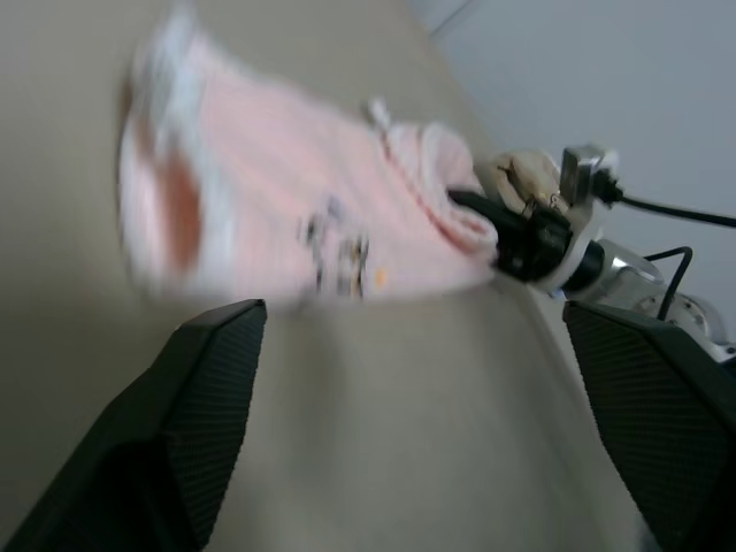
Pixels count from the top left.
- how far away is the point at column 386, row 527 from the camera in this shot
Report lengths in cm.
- Approximately 15.5 cm.
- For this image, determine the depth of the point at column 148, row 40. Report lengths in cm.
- Depth: 17.2 cm.
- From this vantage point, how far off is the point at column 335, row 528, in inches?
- Estimated at 5.5 in.
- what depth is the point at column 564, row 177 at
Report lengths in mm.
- Roughly 341 mm from the viewpoint.
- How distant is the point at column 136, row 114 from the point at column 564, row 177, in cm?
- Roughly 29.7 cm in a straight line.
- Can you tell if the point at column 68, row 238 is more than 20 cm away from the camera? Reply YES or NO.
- NO
